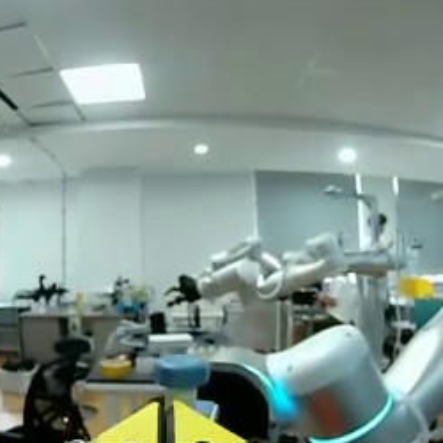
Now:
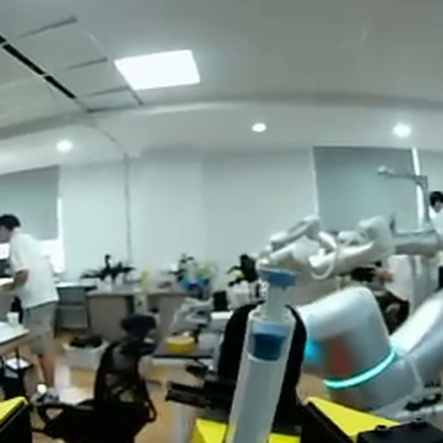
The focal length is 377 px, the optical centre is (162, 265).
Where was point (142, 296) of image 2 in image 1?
[76, 319]
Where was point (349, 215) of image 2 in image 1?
[289, 238]
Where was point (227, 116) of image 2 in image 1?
[170, 135]
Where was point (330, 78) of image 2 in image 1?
[278, 100]
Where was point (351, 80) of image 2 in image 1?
[299, 103]
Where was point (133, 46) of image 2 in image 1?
[81, 56]
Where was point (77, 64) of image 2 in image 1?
[22, 72]
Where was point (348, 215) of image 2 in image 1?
[287, 238]
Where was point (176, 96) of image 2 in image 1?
[119, 113]
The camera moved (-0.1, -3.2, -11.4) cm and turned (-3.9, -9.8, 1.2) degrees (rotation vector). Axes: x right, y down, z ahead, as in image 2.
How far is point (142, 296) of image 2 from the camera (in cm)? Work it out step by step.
Same point in image 1: (76, 319)
Lens distortion: small
With the camera's turn undone = (76, 319) rotated by (3.9, 9.8, -1.2) degrees = (143, 293)
Parallax in y = 293 - 296 = -3 px, too small to triangulate
Depth by eye: about 404.7 cm
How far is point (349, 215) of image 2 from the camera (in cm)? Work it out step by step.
Same point in image 1: (289, 238)
Lens distortion: too large to triangulate
Depth by eye: about 463.3 cm
